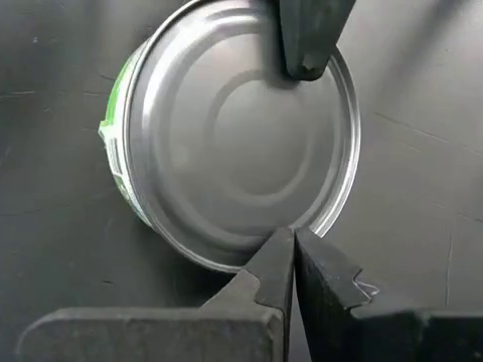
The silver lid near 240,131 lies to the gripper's left.
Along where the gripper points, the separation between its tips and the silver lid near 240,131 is 0.016 m.
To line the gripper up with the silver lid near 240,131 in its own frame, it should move 0.018 m to the left and 0.034 m up.
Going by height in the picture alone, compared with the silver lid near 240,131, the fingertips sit lower.
